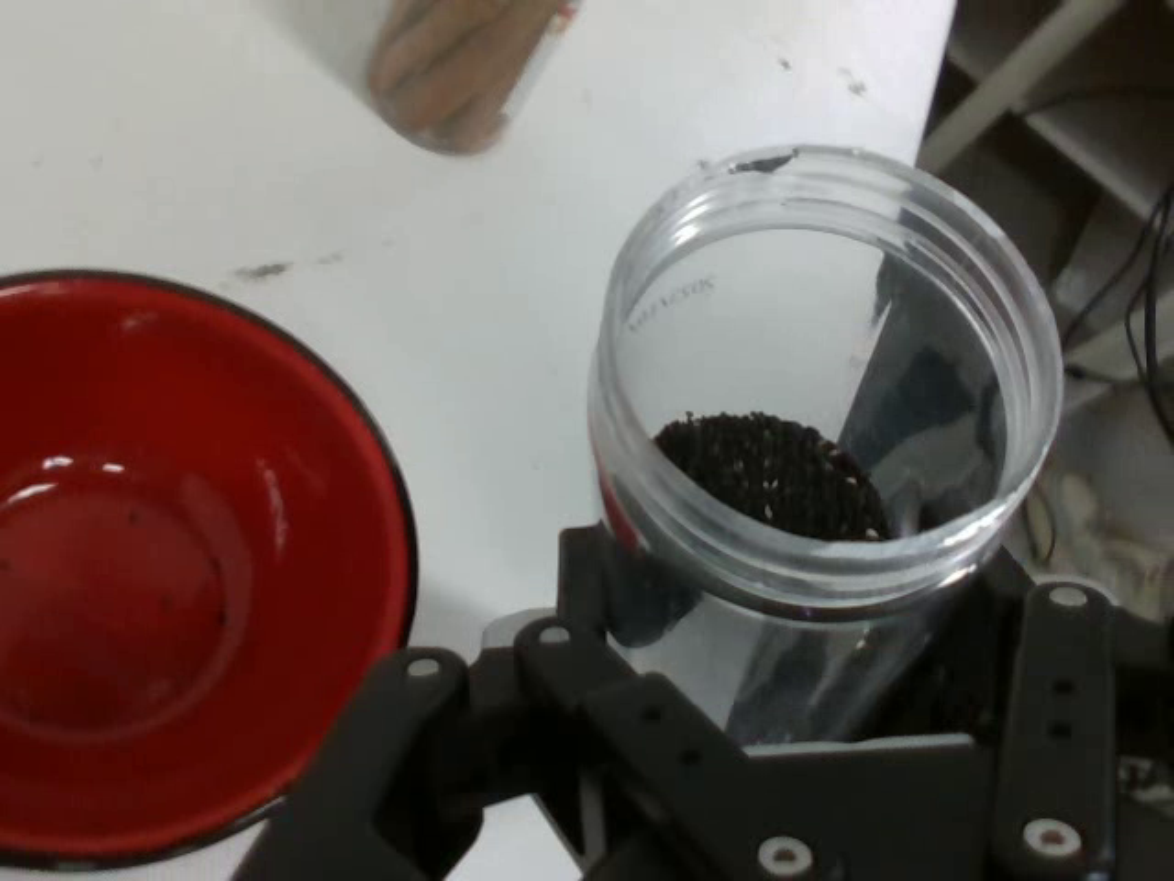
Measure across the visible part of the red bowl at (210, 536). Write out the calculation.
True size ≈ 14.3 cm
Edge pixels: (208, 296), (208, 837)
Size in the image = 837 − 296 = 541 px
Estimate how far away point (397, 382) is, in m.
0.397
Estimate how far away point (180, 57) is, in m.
0.411
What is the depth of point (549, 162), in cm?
47.3
